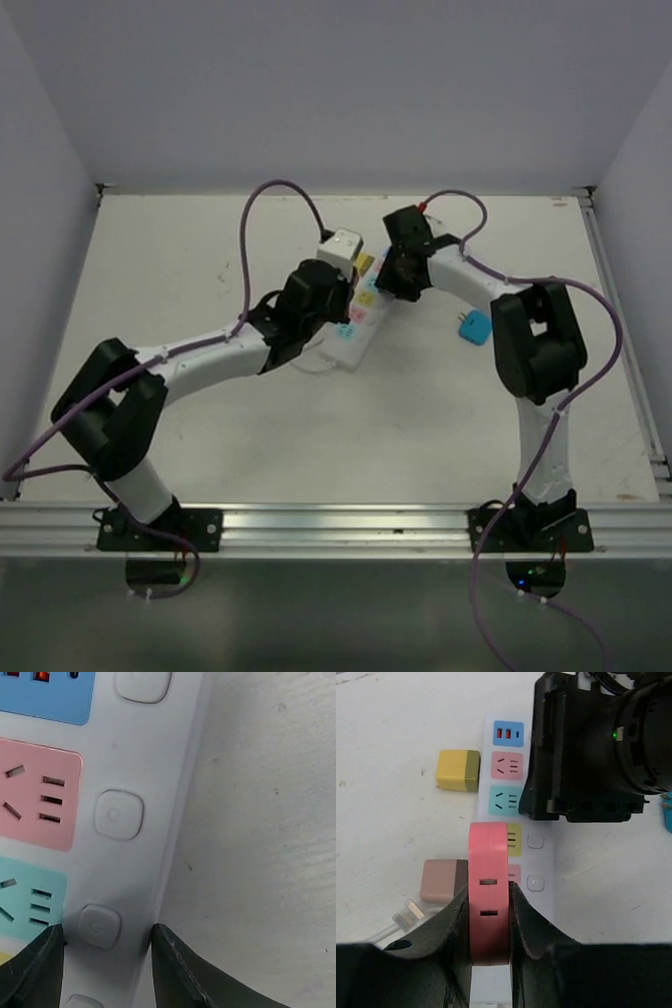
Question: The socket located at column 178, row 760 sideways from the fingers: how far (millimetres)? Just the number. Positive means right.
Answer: +21

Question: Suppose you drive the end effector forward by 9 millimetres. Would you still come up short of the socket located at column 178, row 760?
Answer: Yes.

